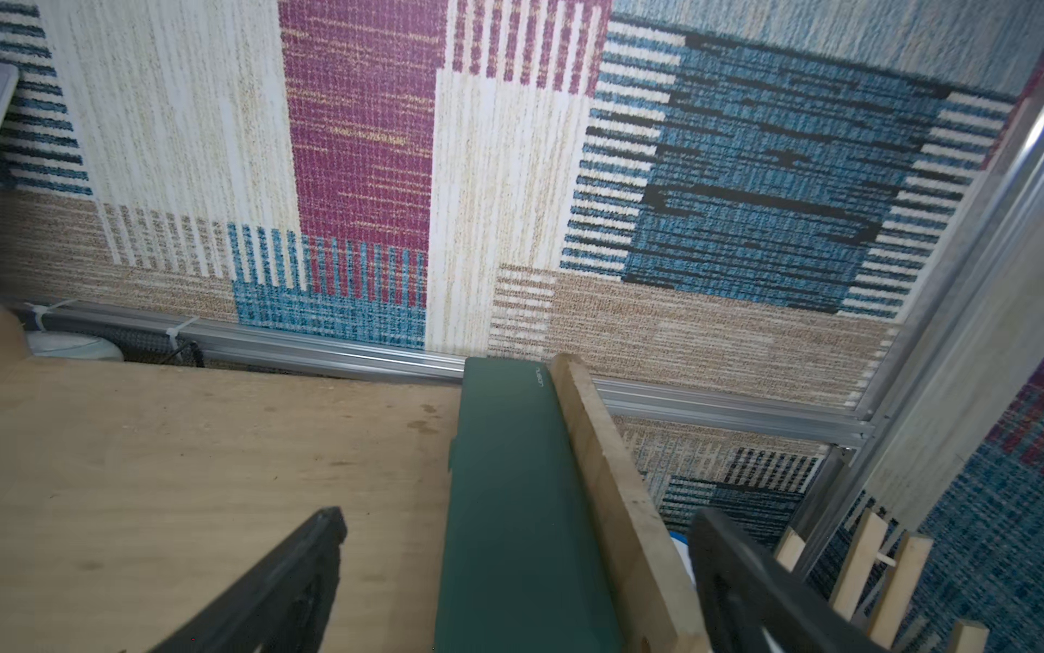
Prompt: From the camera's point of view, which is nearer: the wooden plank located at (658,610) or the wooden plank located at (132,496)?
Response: The wooden plank located at (658,610)

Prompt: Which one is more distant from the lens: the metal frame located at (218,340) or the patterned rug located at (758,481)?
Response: The patterned rug

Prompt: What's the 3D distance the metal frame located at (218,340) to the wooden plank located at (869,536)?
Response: 676 mm

